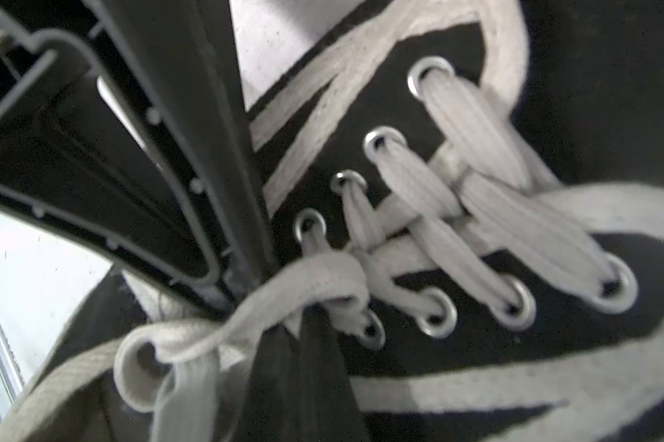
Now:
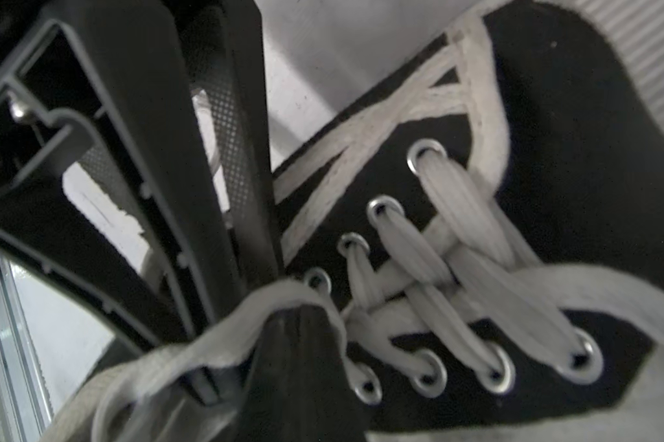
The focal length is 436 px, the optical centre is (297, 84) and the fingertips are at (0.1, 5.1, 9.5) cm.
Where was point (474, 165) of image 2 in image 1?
[487, 81]
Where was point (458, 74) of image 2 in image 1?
out of view
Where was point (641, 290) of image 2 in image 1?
out of view
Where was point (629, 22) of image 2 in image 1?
out of view
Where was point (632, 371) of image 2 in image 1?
out of view
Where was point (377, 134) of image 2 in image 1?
[372, 56]
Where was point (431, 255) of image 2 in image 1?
[437, 186]
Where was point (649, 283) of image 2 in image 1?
out of view
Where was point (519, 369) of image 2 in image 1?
[540, 301]
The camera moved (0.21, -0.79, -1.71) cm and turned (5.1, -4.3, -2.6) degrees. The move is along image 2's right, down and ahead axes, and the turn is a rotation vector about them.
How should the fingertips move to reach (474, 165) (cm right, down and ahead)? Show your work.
Same point in image 1: (487, 81)
Lens distortion: small
Without the rotation = (487, 81) rotated by (-5.1, 4.3, 2.6) degrees = (527, 130)
Parallax in x = 527 - 474 = 53 px
Pixels from centre = 527 - 297 = 230 px
Depth = (focal length * move right - pixels from centre * move ahead) / parallax = (436 * 0.21 - 230 * (-1.71)) / 53 = (91.56 - (-393.3)) / 53 = 484.86 / 53 = 9.1 cm
Right of the camera = (x - centre x) * depth / focal length = (474 - 297) * 9.1 / 436 = 3.7 cm
Down from the camera = (y - centre y) * depth / focal length = (165 - 84) * 9.1 / 436 = 1.7 cm
Offset = (right, down, depth) - fingertips = (3.7, 1.7, 9.1) - (0.1, 5.1, 9.5) = (3.6, -3.4, -0.4) cm
Between the fingers? no
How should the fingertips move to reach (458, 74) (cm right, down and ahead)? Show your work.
Same point in image 1: out of view, so can't triangulate
Depth by eye: about 9.4 cm
Right of the camera = (x - centre x) * depth / focal length = (458 - 297) * 9.4 / 436 = 3.5 cm
Down from the camera = (y - centre y) * depth / focal length = (74 - 84) * 9.4 / 436 = -0.2 cm
Offset = (right, down, depth) - fingertips = (3.5, -0.2, 9.4) - (0.1, 5.1, 9.5) = (3.4, -5.3, -0.1) cm
Between the fingers? no
